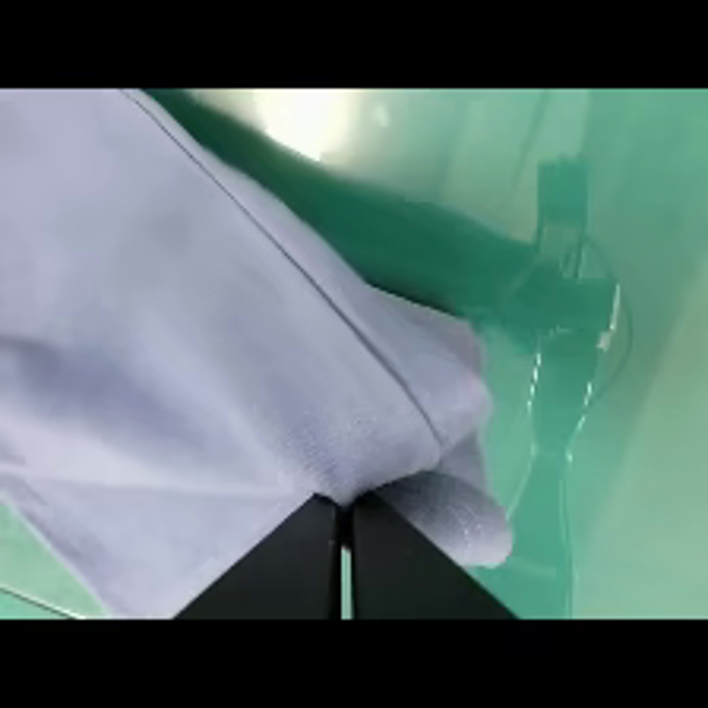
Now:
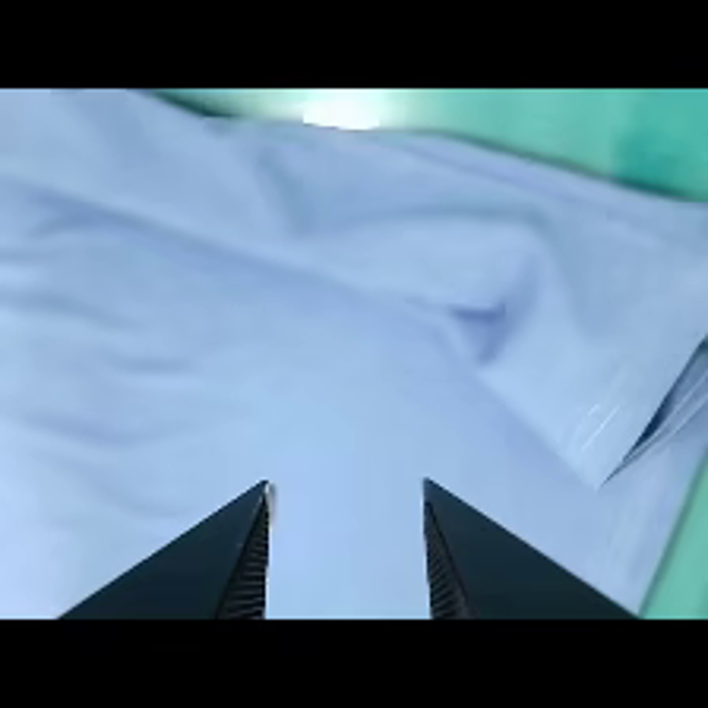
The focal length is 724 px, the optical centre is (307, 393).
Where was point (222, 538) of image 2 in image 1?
on the gripper
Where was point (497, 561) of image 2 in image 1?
on the gripper
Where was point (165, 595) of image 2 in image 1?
on the gripper
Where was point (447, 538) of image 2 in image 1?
on the gripper
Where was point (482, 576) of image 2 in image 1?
on the gripper
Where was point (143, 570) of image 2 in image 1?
on the gripper
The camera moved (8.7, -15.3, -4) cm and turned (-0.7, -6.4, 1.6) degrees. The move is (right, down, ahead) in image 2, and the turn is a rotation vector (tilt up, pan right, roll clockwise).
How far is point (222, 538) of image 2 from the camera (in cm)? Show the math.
Match in image 1: it moves with the camera, so can't triangulate
Depth ~ 13.2 cm
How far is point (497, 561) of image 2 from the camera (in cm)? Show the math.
Match in image 1: it moves with the camera, so can't triangulate
Depth ~ 12.6 cm
